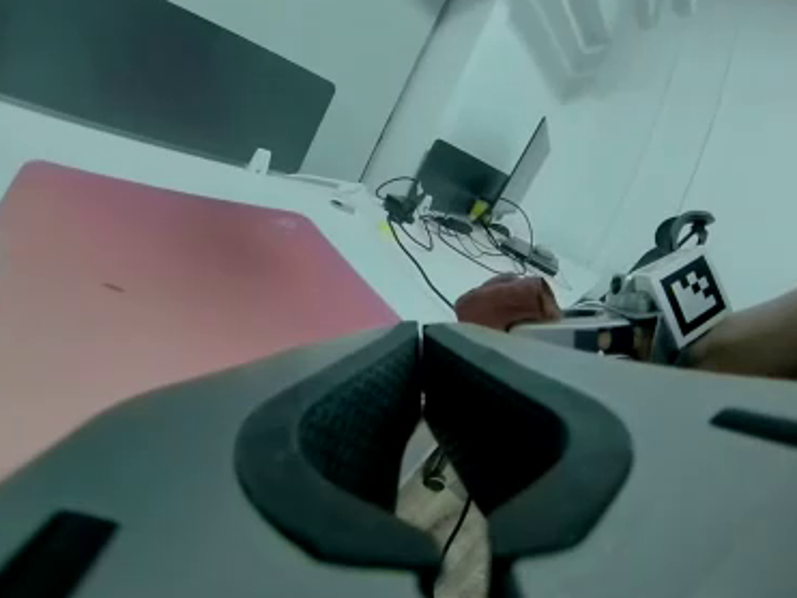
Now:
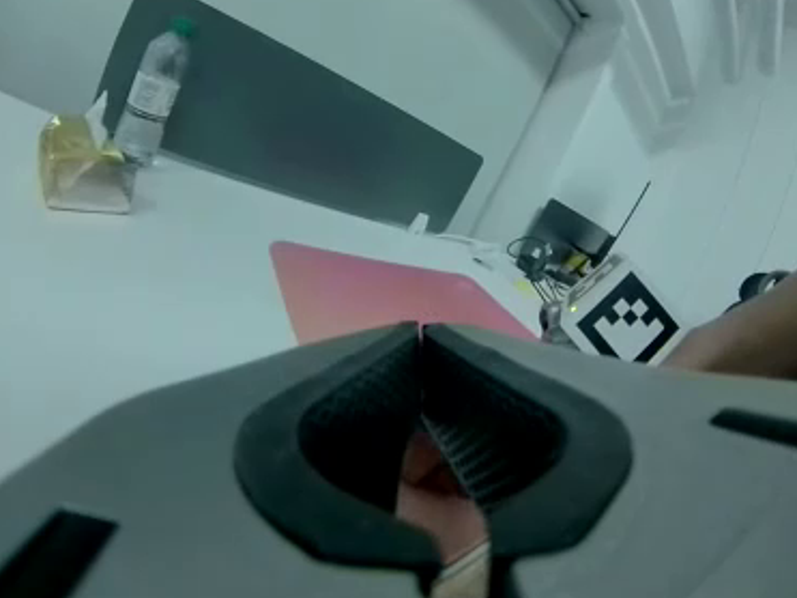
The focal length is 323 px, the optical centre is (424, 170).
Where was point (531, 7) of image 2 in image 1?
out of view
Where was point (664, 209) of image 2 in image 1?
[579, 158]
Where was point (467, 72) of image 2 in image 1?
[335, 0]
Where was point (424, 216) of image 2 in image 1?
[265, 152]
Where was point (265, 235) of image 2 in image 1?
[23, 155]
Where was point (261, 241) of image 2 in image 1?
[14, 160]
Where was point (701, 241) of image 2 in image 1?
[617, 189]
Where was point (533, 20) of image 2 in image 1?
out of view
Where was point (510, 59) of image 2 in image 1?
out of view
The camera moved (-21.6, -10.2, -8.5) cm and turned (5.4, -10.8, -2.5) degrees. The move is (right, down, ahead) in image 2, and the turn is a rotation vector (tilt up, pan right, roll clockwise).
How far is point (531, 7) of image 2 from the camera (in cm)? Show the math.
Same point in image 1: out of view, so can't triangulate
Estimated depth ~ 113.2 cm
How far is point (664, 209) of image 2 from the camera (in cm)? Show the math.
Same point in image 1: (579, 158)
Lens distortion: too large to triangulate
Estimated depth ~ 171.3 cm
